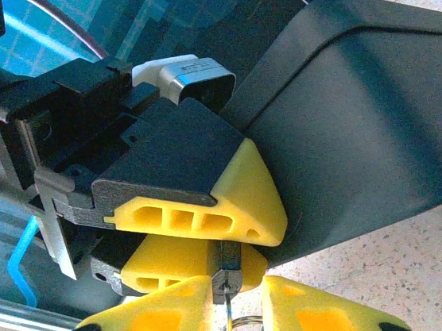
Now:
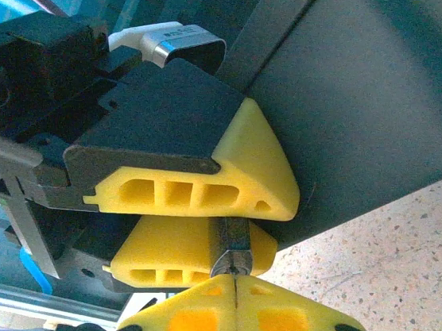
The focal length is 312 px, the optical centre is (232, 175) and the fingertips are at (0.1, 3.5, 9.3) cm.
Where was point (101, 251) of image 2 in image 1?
[114, 259]
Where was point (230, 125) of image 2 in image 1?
[229, 165]
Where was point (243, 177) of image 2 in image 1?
[236, 210]
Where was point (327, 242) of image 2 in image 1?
[307, 258]
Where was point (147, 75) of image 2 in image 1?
[162, 114]
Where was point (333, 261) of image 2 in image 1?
[311, 274]
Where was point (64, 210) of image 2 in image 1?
[87, 226]
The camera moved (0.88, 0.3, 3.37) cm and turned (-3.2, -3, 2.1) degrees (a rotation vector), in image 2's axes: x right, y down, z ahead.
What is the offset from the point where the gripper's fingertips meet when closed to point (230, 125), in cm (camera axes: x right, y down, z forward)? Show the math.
Match in image 1: (229, 165)
Lens distortion: small
With the camera's turn undone = (229, 165) rotated by (3.2, 3, -2.1) degrees = (245, 147)
Shift in y = 147 − 125 = 22 px
Pixels from centre = 147 − 175 = -28 px
Depth = (focal length × move down − pixels from centre × move ahead) / shift = (312 × 0.3 − (-28) × 3.37) / 22 = (93.6 − (-94.36)) / 22 = 187.96 / 22 = 8.5 cm
Right of the camera = (x − centre x) × depth / focal length = (230 − 232) × 8.5 / 312 = -0.1 cm
Down from the camera = (y − centre y) × depth / focal length = (125 − 175) × 8.5 / 312 = -1.4 cm
From the fingertips = (right, down, depth) − fingertips = (-0.1, -1.4, 8.5) − (0.1, 3.5, 9.3) = (-0.2, -4.9, -0.8) cm
Would the fingertips close on that exact spot? no
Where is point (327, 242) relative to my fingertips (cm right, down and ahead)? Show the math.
Match in image 1: (307, 258)
Lens distortion: small
With the camera's turn undone = (307, 258) rotated by (3.2, 3, -2.1) degrees = (326, 238)
Shift in y = 238 − 242 = -4 px, too small to triangulate
Depth ≈ 25.1 cm
Right of the camera = (x − centre x) × depth / focal length = (327 − 232) × 25.1 / 312 = 7.6 cm
Down from the camera = (y − centre y) × depth / focal length = (242 − 175) × 25.1 / 312 = 5.4 cm
From the fingertips = (right, down, depth) − fingertips = (7.6, 5.4, 25.1) − (0.1, 3.5, 9.3) = (7.5, 1.9, 15.8) cm
Would the fingertips close on that exact spot? no
